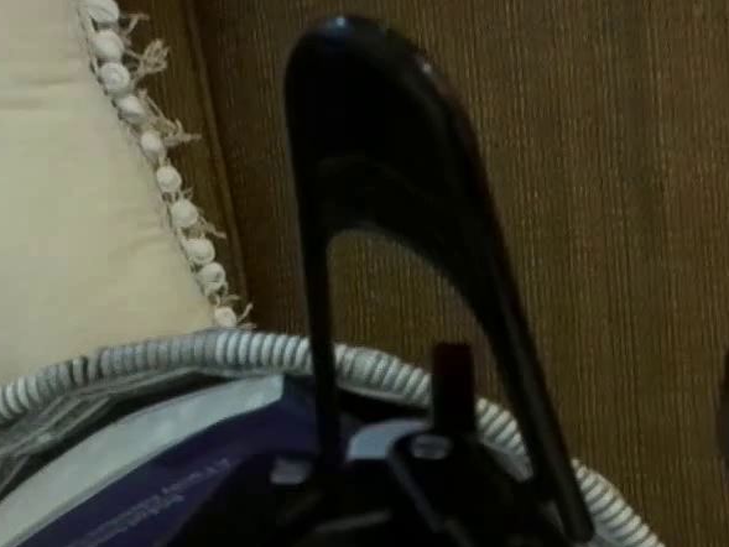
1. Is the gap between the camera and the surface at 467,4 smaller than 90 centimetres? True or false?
true
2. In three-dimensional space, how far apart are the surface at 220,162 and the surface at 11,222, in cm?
15.0 centimetres
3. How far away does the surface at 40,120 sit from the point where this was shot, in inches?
16.2 inches
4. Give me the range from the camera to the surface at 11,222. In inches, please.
15.6 inches
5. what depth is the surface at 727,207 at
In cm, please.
47.5 centimetres
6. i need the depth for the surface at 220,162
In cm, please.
52.3 centimetres
